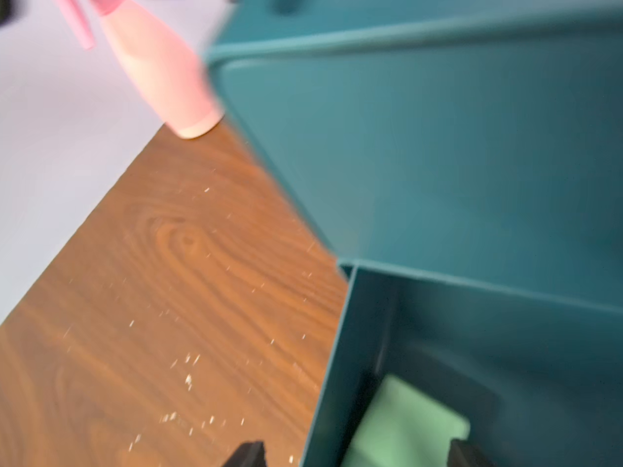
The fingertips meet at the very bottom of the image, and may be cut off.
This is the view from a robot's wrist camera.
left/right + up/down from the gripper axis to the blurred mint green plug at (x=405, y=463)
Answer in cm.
2.1 to the right; 3.2 down
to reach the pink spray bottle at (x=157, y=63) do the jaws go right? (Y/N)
N
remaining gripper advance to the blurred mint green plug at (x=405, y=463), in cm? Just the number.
2.4
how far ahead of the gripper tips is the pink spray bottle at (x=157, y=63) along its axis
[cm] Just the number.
37.3
